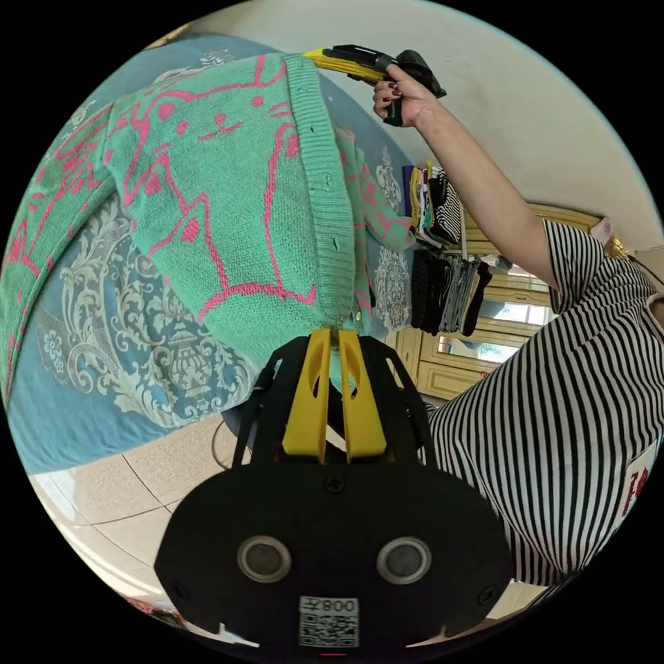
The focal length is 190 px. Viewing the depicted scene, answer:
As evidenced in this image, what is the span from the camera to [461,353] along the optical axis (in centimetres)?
172.9

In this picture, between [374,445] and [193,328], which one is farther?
[193,328]

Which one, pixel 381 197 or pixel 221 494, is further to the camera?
pixel 381 197

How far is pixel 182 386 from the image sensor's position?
0.254m

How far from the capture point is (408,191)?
31.67 inches

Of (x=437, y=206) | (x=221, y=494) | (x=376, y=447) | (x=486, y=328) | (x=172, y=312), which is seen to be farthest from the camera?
(x=486, y=328)

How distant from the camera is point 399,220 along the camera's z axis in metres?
0.647

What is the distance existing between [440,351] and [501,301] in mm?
793

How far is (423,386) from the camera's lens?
198.0cm

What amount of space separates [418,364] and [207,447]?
1.993m

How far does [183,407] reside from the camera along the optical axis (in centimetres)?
25.3

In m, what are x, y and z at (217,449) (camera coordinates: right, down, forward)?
(-0.654, 0.618, 0.854)

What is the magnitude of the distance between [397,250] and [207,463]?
4.743ft

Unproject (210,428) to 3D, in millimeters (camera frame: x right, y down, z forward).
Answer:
(-649, 467, 823)

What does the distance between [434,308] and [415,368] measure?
1201mm

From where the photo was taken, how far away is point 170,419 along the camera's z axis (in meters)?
0.235

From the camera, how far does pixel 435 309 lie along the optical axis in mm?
959

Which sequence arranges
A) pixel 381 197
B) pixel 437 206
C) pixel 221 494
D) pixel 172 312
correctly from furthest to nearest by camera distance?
pixel 437 206 → pixel 381 197 → pixel 172 312 → pixel 221 494

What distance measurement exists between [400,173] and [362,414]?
116.4cm

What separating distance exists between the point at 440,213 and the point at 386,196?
304mm

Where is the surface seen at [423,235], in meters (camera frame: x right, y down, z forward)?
(0.468, -0.545, 0.881)

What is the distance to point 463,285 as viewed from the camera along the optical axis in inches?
33.12

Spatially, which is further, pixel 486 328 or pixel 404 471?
pixel 486 328
